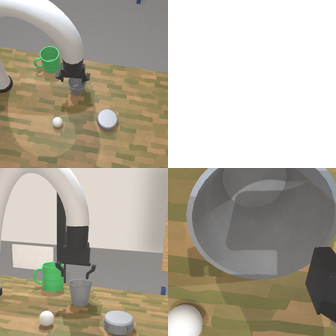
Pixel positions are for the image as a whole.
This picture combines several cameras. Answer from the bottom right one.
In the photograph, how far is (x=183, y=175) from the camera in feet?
0.577

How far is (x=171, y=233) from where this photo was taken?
21.0 centimetres

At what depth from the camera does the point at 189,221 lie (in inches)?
4.64

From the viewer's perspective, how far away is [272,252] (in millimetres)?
156

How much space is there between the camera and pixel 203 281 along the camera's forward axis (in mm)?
249

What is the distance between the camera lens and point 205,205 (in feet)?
0.455

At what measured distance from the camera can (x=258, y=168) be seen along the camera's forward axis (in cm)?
17.3

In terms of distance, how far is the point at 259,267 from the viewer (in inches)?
5.85

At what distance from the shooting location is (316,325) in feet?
0.994
